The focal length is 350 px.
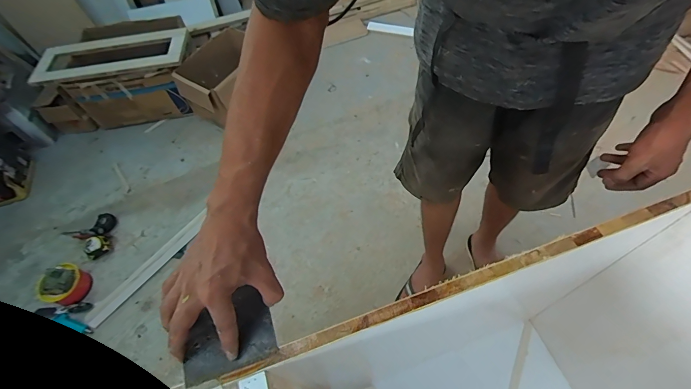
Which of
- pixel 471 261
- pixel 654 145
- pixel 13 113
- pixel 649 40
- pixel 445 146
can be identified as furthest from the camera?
pixel 13 113

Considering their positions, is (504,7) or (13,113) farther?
(13,113)

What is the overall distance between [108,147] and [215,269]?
1529mm

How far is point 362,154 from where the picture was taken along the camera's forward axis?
146.1cm

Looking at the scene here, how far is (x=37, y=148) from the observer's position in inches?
59.57

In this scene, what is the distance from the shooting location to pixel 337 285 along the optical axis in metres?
1.16

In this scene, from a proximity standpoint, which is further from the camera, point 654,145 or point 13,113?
point 13,113

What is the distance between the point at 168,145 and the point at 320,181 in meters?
0.74

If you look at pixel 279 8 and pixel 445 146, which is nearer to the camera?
pixel 279 8

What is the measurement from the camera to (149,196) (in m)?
1.40

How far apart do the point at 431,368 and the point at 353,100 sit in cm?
115.7

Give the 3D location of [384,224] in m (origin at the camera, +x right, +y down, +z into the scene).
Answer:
(0.144, 0.111, 1.273)

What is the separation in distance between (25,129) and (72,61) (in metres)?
0.35

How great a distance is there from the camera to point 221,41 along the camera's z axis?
155.4 cm

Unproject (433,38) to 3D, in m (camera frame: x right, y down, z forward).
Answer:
(0.129, -0.229, 0.507)

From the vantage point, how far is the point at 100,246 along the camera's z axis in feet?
4.09

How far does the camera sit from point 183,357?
0.39 m

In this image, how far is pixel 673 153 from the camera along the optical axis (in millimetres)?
456

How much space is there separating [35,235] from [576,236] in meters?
1.69

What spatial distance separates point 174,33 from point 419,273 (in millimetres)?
1412

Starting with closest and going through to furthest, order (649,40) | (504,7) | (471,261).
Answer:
(504,7)
(649,40)
(471,261)

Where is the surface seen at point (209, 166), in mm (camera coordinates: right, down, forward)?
(-565, -118, 1445)

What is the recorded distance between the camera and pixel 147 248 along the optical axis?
1255mm
